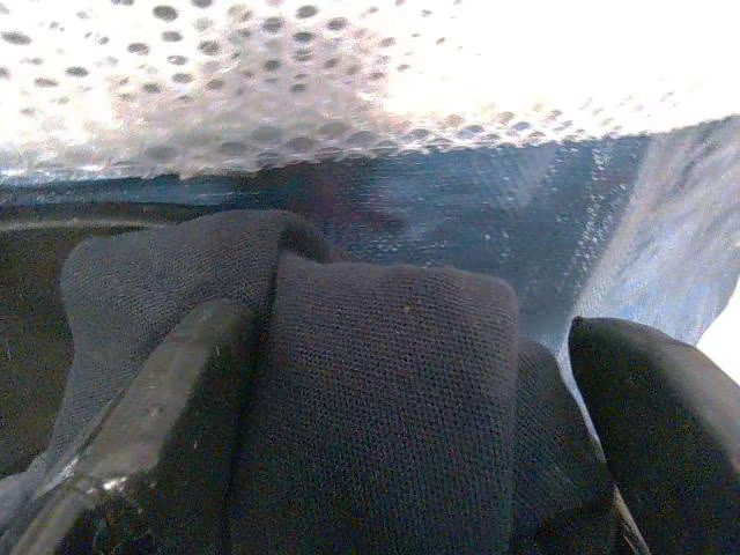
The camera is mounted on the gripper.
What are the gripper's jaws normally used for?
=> They are used to grasp and hold objects.
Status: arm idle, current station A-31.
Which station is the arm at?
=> Station A-31.
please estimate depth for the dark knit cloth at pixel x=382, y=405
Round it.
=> 0.08 meters
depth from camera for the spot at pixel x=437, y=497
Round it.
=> 0.07 meters
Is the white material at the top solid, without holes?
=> No, it's full of holes.
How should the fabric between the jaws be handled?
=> Grip a fold firmly and lift slowly.
